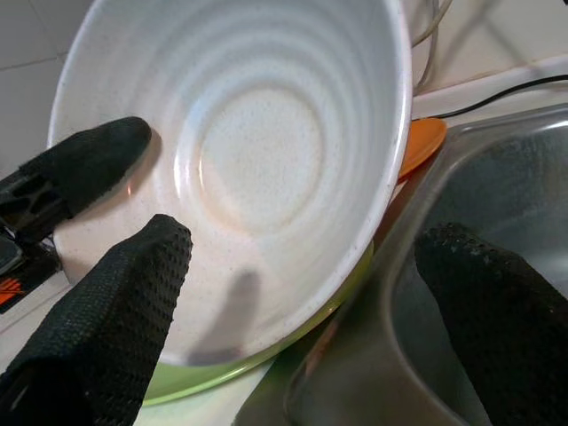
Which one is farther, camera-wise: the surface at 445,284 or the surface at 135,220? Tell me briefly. The surface at 135,220 is further away.
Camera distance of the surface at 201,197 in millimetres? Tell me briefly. Somewhere near 181 mm.
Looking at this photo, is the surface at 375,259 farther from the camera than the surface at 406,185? Nope
